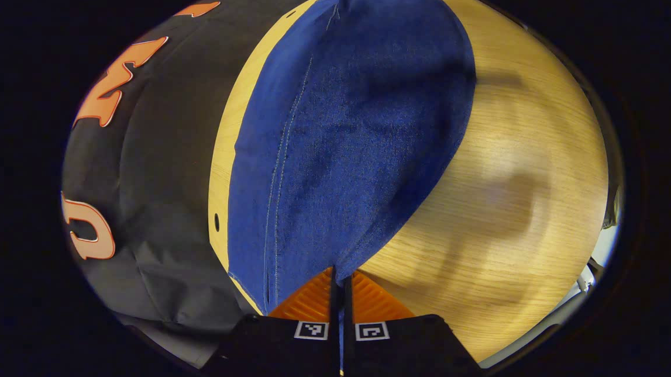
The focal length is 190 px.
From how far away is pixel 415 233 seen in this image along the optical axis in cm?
11.0

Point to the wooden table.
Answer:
(522, 155)

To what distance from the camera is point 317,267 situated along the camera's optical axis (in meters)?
0.156

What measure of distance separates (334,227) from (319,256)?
0.037 meters

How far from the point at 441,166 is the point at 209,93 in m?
0.613

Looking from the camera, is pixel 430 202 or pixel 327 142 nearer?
pixel 430 202

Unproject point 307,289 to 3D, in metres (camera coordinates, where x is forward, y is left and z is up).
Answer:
(0.099, 0.018, -0.071)

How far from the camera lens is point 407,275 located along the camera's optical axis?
111mm

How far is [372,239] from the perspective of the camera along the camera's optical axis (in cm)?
12.7

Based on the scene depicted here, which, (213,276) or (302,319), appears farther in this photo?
(213,276)

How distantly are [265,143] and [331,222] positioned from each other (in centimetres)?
14.7

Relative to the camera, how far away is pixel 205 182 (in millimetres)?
480

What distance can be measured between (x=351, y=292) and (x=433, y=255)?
58mm

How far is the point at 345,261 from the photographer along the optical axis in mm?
135

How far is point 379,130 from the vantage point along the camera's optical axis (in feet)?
0.401

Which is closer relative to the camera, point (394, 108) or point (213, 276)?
point (394, 108)

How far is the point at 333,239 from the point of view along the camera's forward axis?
0.479ft

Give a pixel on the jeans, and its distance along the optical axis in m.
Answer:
(347,131), 0.138 m

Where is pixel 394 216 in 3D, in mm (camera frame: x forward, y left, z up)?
(119, -39, -21)
